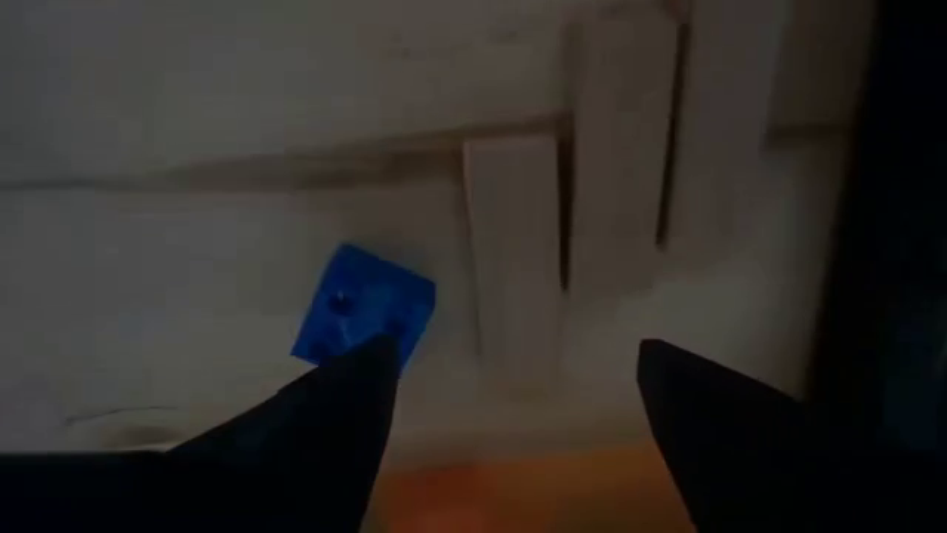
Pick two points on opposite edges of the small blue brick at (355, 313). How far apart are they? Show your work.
True size ≈ 3.2 cm
Endpoints: (314, 296), (418, 339)
Size in pixels = √((418 - 314)² + (339 - 296)²) = 113 px
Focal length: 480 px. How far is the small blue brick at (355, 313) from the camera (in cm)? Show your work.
Depth = focal length · true size / size in pixels = 480 · 3.2 / 113 = 13.6 cm
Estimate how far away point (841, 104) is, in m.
0.141
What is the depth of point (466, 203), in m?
0.141
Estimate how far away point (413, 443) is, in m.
0.173
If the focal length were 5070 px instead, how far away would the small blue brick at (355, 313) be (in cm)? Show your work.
Depth = focal length · true size / size in pixels = 5070 · 3.2 / 113 = 143.6 cm
